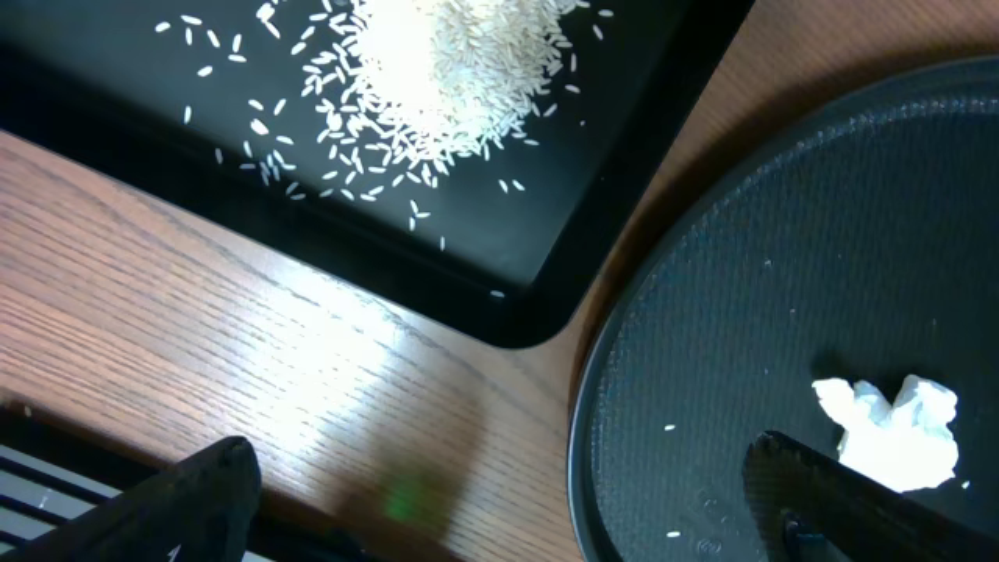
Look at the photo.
Query: If an object at the centre and the tissue at [896, 447] were listed from right to left, would the tissue at [896, 447] be listed before or after the centre object?
A. before
B. after
Result: A. before
Query: Which way should the round tray at [820, 278] slide to get farther from the centre of the photo, right or left?
A. right
B. left
Result: A. right
